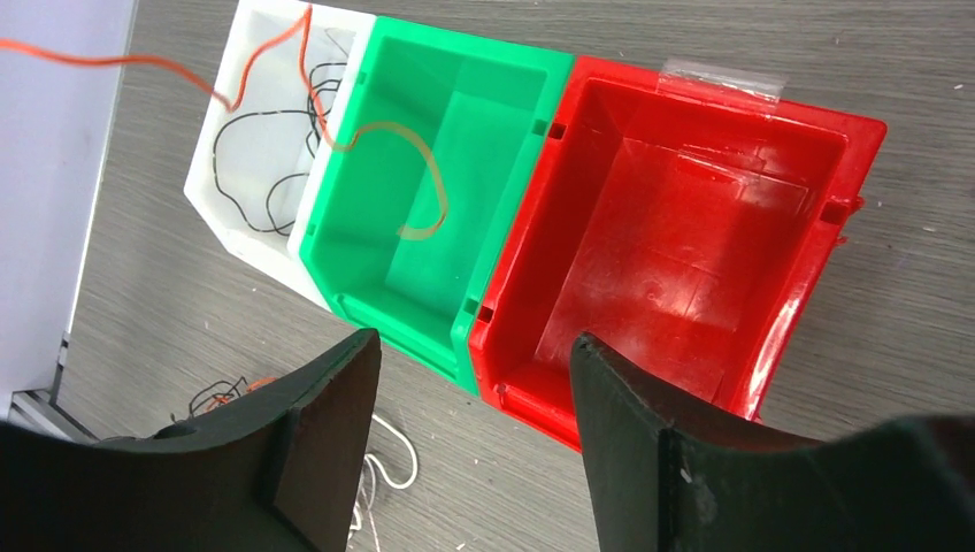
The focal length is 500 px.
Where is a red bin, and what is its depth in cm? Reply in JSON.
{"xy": [692, 200], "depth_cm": 26.6}
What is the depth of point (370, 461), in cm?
35.5
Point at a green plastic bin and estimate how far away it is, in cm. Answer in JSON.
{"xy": [489, 108], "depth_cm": 32.0}
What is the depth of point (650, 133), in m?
0.260
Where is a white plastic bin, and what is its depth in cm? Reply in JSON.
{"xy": [262, 150], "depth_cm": 36.7}
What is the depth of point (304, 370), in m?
0.109
